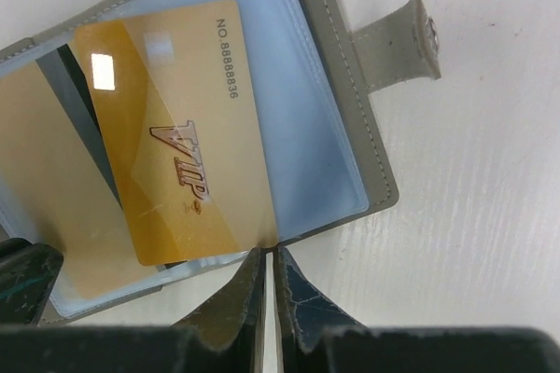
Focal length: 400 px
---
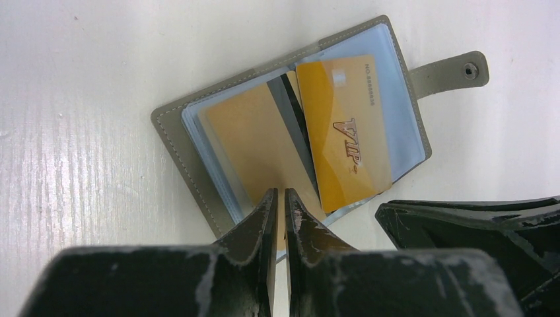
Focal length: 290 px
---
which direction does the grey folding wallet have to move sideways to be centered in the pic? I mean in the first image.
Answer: left
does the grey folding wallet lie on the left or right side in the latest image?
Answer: right
